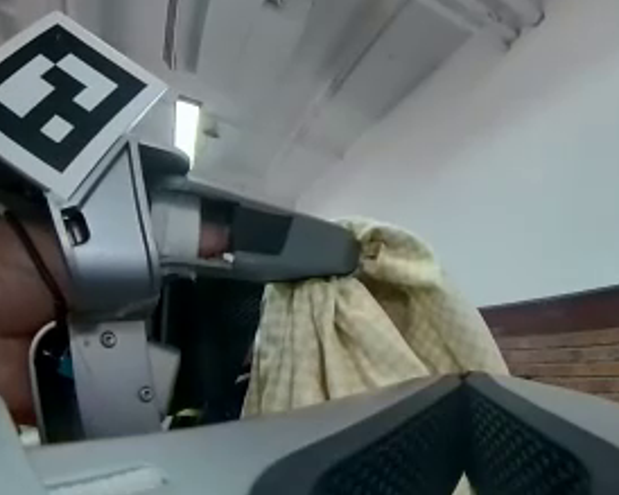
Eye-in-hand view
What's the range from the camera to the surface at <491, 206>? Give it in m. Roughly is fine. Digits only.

1.4

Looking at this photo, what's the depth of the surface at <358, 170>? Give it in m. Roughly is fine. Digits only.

3.0

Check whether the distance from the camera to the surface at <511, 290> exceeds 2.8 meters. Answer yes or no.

no

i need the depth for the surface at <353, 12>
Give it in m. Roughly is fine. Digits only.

2.0

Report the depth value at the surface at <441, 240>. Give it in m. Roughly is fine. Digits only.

1.7

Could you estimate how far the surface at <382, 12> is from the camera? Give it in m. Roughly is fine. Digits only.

1.9

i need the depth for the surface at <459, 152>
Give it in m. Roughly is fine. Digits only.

1.7

